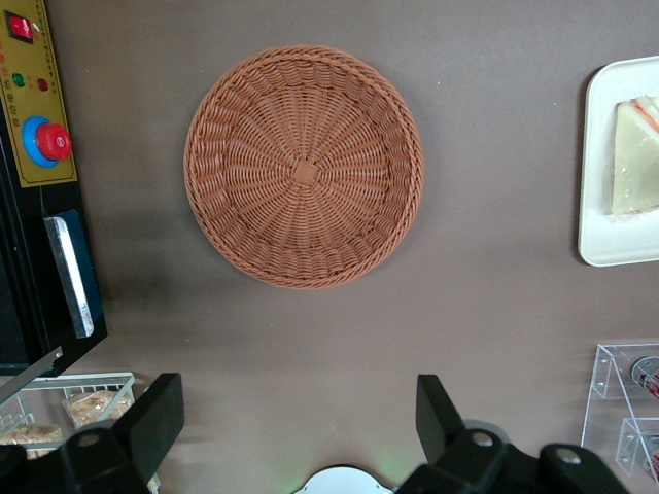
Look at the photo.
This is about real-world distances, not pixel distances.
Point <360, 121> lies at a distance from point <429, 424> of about 437 mm.
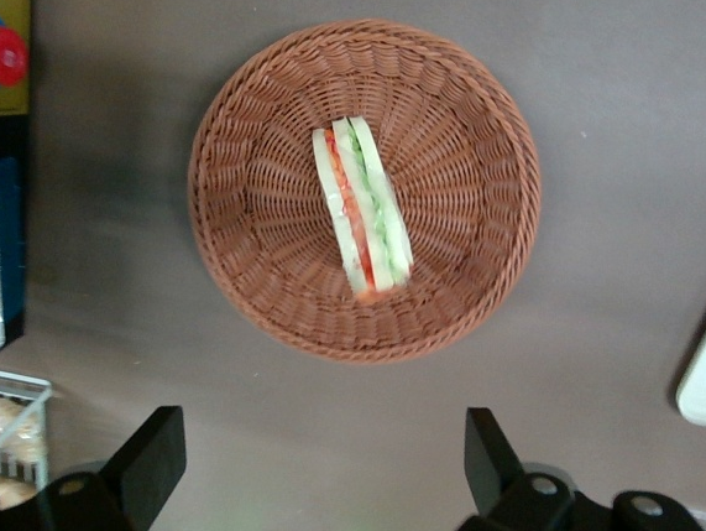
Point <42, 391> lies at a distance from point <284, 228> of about 355 mm.
